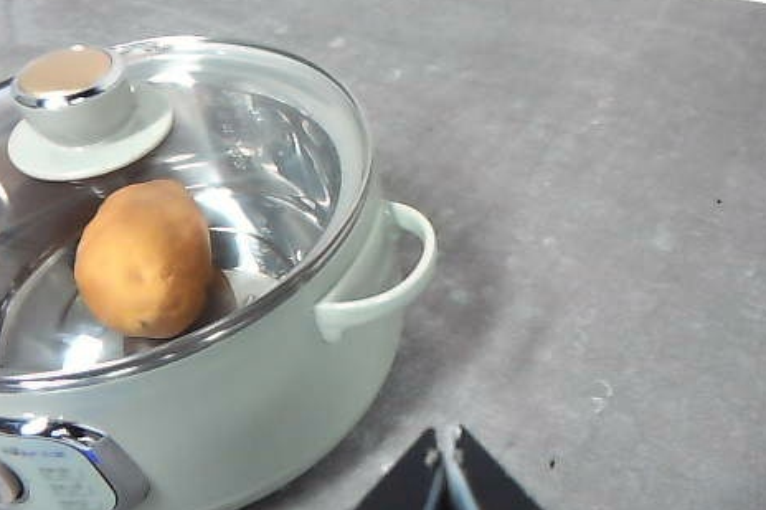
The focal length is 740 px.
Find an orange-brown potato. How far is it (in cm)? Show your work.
Pixel: (144, 255)
Edge pixels: (132, 185), (153, 337)
Size in the image = √((153 − 132)² + (337 − 185)²) = 153 px
Physical size ≈ 8.1 cm
Distance from the camera = focal length × physical size / size in the image = 740 × 8.1 / 153 = 39.2 cm
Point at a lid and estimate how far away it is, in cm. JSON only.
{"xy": [264, 141], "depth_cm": 41.5}
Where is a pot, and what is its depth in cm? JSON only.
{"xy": [48, 416], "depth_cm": 27.8}
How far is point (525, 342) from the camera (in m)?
0.441
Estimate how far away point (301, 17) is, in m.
0.722
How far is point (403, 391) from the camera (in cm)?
42.3
